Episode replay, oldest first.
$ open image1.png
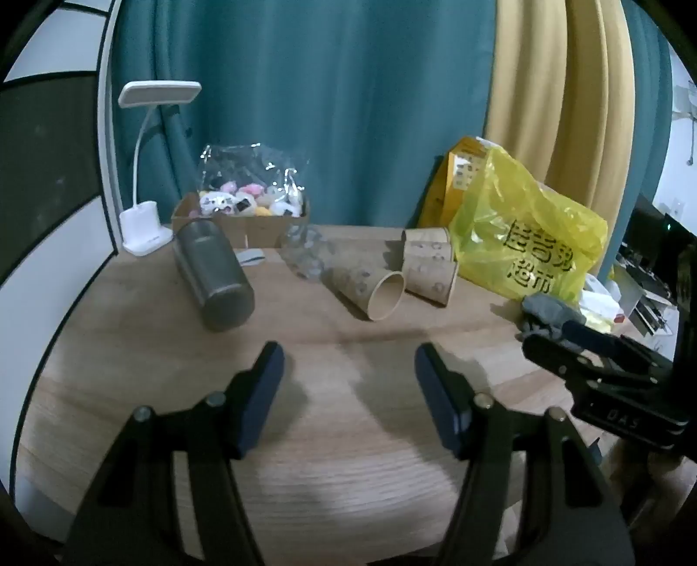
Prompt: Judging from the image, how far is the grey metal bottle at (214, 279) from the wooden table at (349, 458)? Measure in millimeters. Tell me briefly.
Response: Estimated: 226 millimetres.

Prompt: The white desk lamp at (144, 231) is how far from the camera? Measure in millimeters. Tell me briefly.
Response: 402 millimetres or so.

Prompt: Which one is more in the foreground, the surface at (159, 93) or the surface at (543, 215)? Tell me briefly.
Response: The surface at (159, 93).

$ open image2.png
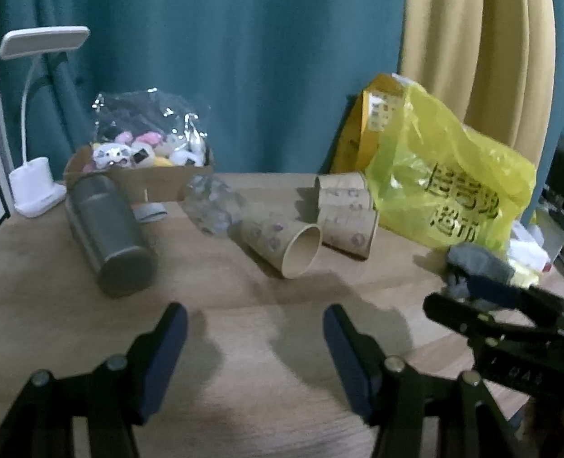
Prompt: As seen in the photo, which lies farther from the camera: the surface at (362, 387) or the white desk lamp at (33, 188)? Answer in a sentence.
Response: The white desk lamp at (33, 188) is the farther one.

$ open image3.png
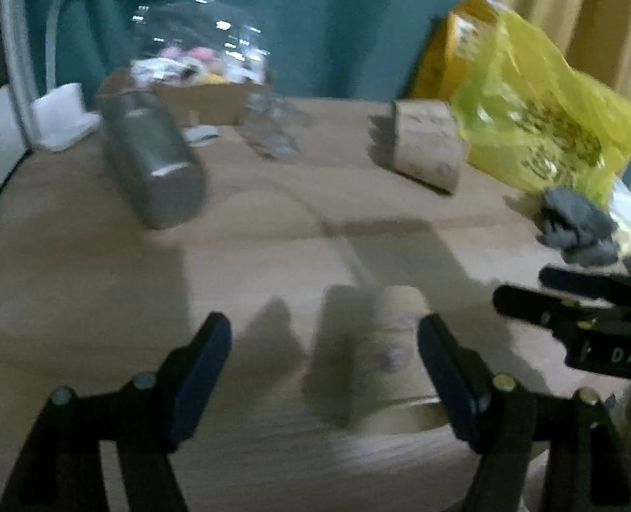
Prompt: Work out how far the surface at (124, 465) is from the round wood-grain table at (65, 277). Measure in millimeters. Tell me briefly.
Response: About 242 millimetres.

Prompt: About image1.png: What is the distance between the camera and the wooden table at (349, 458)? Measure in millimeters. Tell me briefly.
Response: 198 millimetres from the camera.

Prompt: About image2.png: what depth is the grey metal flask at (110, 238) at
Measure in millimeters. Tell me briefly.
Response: 233 millimetres.

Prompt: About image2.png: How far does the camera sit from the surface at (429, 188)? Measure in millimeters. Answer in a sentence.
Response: That's 429 millimetres.

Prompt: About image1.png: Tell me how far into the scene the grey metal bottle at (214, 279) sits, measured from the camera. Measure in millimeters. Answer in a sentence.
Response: The depth is 267 millimetres.

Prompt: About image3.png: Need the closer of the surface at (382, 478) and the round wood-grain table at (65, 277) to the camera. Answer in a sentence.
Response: That's the surface at (382, 478).

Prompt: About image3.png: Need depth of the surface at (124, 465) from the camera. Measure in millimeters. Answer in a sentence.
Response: That's 47 millimetres.

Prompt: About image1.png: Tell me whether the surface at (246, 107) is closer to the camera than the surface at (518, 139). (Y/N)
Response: Y.

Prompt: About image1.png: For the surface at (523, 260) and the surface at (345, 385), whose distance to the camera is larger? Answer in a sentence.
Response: The surface at (523, 260), it's more distant.

